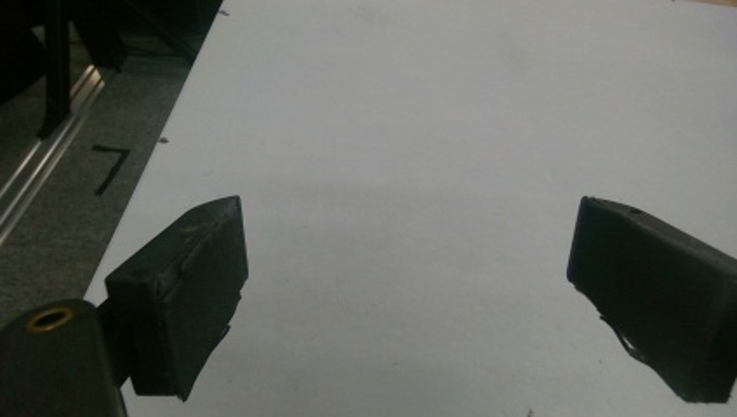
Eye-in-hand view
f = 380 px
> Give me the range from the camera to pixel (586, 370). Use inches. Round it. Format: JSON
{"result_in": 5}
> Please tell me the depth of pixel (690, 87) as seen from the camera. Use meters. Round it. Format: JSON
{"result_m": 0.29}
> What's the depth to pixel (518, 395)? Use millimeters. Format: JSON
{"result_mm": 124}
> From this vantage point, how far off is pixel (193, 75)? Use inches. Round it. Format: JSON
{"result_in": 8}
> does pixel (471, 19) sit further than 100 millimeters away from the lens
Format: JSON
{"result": true}
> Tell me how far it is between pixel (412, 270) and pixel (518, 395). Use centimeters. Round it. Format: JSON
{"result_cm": 6}
